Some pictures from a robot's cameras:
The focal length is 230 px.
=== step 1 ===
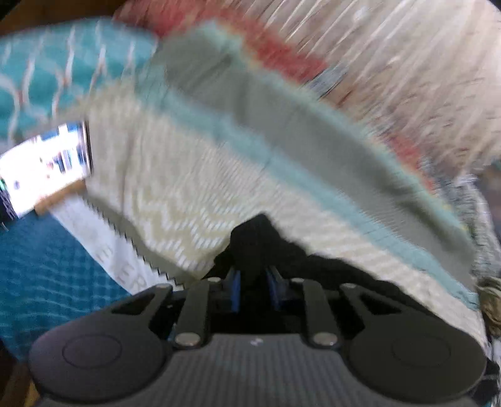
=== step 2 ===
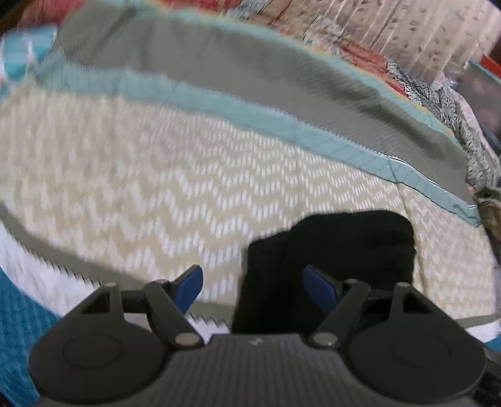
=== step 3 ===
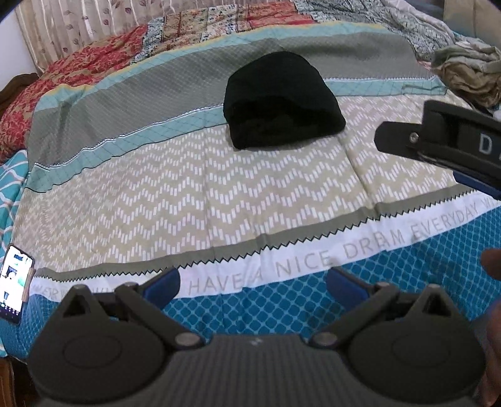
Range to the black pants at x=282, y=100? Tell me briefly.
Looks like 324 mm.
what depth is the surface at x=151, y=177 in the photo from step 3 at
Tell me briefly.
It's 381 mm away.
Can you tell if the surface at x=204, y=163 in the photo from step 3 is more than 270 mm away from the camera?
yep
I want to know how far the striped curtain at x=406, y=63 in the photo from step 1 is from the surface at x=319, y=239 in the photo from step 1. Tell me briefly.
roughly 1291 mm
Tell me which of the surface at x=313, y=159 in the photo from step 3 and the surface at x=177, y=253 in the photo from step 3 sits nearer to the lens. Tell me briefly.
the surface at x=177, y=253 in the photo from step 3
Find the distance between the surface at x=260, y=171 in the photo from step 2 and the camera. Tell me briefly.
297 mm from the camera.
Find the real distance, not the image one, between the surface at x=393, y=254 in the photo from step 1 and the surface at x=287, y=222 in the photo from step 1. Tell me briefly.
About 295 mm apart.
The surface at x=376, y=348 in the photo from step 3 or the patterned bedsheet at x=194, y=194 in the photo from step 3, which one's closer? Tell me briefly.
The nearer one is the surface at x=376, y=348 in the photo from step 3.
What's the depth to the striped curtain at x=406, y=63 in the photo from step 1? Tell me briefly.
Estimated at 902 mm.
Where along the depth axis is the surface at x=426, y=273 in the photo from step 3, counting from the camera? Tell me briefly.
I'd say 207 mm.
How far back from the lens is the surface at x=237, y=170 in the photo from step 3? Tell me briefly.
That's 353 mm.
